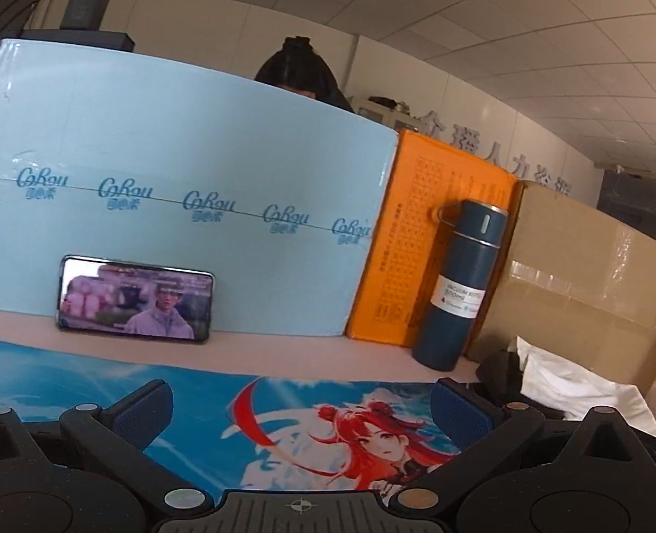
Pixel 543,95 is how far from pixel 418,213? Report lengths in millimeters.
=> 4343 mm
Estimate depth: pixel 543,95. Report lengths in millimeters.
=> 3689 mm
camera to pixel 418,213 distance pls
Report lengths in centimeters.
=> 51.2 cm
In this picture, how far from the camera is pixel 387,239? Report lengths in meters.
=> 0.509 m
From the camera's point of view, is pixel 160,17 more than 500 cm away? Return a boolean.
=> False
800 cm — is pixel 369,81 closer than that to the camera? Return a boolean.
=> True
